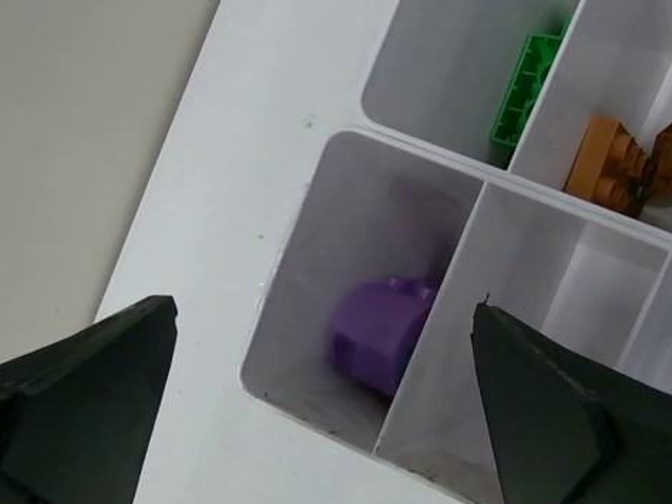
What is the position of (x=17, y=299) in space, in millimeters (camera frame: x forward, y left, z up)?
(431, 245, -37)

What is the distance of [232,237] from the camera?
396 mm

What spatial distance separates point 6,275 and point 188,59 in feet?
0.717

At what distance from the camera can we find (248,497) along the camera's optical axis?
349mm

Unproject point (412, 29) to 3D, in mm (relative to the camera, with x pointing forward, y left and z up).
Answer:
(181, -25, 72)

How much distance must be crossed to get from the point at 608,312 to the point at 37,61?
37.9 cm

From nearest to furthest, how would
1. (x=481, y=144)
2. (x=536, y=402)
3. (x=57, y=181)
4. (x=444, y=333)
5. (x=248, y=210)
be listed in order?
(x=536, y=402), (x=444, y=333), (x=481, y=144), (x=248, y=210), (x=57, y=181)

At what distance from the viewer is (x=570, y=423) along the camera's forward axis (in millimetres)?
87

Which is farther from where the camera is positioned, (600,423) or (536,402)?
(536,402)

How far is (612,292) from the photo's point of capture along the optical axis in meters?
0.242

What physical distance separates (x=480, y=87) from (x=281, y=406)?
14.5cm

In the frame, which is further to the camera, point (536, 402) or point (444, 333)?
point (444, 333)

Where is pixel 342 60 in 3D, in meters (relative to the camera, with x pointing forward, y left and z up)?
(0.362, -0.004, 0.124)

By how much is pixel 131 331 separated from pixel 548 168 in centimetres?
13.8

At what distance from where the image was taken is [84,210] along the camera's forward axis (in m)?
0.441

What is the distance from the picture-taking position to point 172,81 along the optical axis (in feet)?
1.484

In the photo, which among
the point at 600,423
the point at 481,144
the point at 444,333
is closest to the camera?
the point at 600,423

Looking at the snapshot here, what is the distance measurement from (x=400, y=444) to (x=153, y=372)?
0.087 m

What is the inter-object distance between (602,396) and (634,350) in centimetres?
9.8

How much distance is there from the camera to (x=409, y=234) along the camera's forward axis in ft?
0.756

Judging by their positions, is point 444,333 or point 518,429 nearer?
point 518,429

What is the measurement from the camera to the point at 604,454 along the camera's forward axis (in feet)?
0.247

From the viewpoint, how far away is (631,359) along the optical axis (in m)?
0.169
